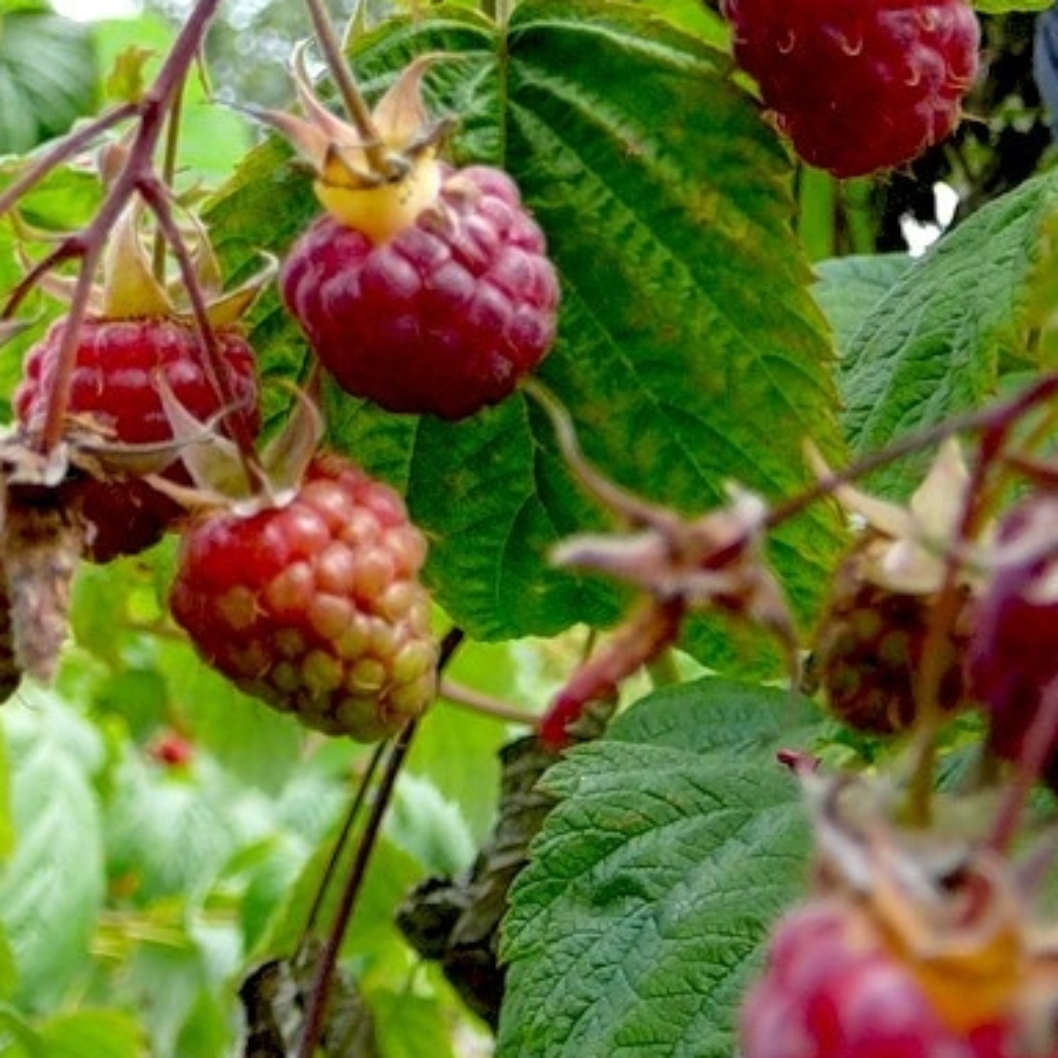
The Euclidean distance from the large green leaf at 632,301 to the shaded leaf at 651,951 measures 5.3 cm.
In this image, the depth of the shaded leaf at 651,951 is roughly 30.9 cm.
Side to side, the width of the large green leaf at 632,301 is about 4.8 cm.
